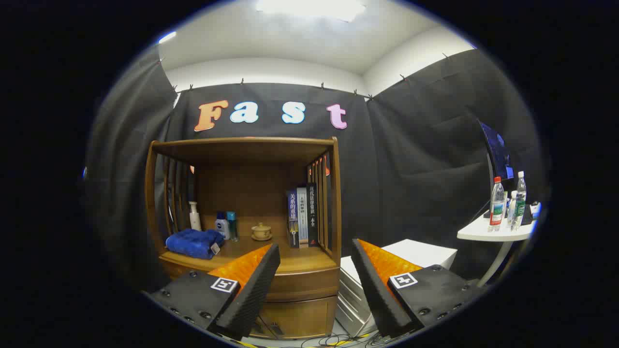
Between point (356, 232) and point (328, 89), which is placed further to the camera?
point (328, 89)

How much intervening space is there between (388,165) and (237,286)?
144.6 cm

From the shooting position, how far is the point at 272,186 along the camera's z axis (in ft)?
2.437

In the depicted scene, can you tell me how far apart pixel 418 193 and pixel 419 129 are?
581 mm

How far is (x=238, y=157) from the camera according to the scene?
1.797 ft

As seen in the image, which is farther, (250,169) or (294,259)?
(250,169)

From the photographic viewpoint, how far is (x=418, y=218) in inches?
39.36

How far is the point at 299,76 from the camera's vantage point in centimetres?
147.5

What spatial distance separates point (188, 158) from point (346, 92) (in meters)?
1.676

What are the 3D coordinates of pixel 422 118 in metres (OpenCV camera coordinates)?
(0.872, -0.575, 0.959)

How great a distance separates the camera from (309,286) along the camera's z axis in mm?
368

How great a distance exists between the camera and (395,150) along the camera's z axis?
48.67 inches

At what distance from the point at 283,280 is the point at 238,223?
0.443 metres

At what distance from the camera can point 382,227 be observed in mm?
1314

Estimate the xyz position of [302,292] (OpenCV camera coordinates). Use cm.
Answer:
(-3.6, 39.0, 36.2)

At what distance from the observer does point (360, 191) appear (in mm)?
1300

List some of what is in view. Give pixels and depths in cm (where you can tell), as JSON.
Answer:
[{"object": "small white-and-blue bottle", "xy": [222, 226], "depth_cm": 57.9}, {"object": "brown wooden cabinet", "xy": [248, 232], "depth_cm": 69.0}, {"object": "white round-edged side table", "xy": [487, 236]}, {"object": "folded blue towel", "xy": [193, 243], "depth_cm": 35.9}, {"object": "wooden drawer", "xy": [302, 286], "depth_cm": 36.3}, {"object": "slim white pump bottle", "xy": [195, 215], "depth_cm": 53.2}]

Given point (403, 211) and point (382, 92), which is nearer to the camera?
point (403, 211)
